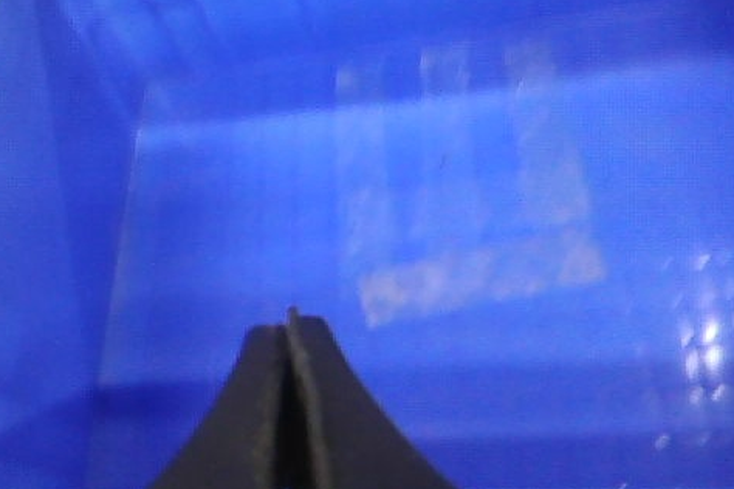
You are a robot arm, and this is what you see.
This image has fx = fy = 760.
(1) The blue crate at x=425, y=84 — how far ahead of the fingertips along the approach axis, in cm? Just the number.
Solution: 37.8
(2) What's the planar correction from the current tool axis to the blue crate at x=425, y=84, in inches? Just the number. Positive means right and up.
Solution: 3.6, -1.9
